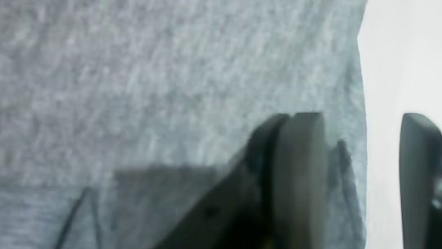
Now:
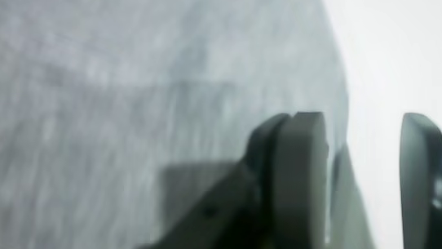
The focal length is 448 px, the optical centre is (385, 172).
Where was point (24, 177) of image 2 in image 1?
out of view
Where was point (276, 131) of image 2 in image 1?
on the gripper
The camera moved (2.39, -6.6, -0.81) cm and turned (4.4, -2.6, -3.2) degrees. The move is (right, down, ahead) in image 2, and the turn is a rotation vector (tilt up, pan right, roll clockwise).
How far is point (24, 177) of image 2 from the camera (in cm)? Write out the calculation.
Same point in image 1: out of view, so can't triangulate
Depth by eye ≈ 14.8 cm
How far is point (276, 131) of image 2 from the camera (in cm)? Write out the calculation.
Same point in image 1: it moves with the camera, so can't triangulate
Depth by eye ≈ 9.2 cm
